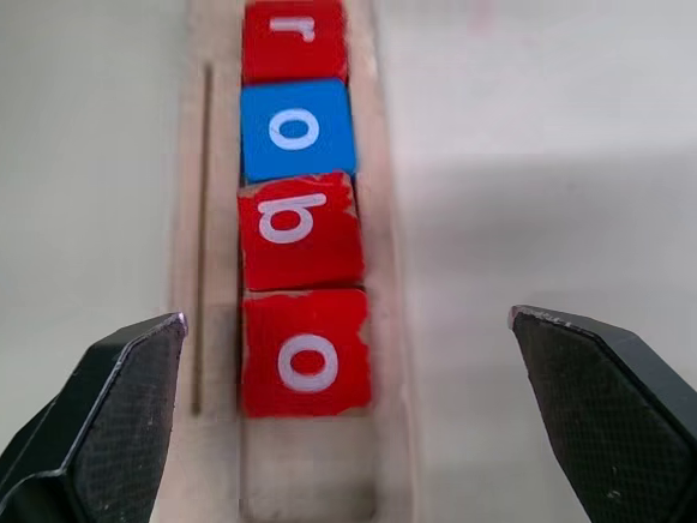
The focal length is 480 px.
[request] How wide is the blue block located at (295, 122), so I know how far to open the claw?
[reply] ~3.1 centimeters.
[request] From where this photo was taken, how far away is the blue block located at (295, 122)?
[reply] ~13.3 centimeters.
